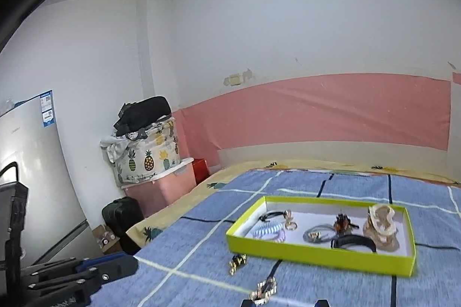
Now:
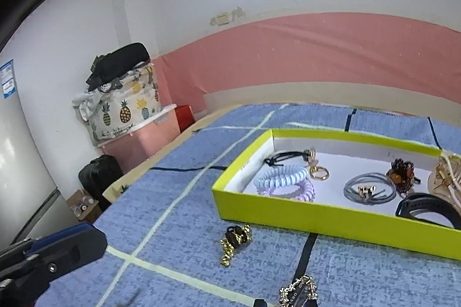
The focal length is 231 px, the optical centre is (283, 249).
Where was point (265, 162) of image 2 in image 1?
[259, 218]
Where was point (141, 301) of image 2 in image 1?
[180, 292]
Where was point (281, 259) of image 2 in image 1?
[260, 272]
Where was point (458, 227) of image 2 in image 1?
[373, 252]
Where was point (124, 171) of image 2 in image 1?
[145, 214]
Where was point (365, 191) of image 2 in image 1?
[314, 236]
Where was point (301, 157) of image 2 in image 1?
[282, 215]
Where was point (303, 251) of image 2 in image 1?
[273, 268]
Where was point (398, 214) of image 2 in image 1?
[332, 247]
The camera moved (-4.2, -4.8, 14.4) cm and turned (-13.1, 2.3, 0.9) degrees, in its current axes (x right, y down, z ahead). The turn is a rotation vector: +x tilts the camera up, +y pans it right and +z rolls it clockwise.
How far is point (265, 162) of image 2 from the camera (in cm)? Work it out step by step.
Match in image 1: (259, 218)
Lens distortion: too large to triangulate
Depth: about 27.4 cm
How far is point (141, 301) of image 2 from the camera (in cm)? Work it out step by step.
Match in image 1: (180, 292)
Lens distortion: too large to triangulate
Depth: about 15.8 cm
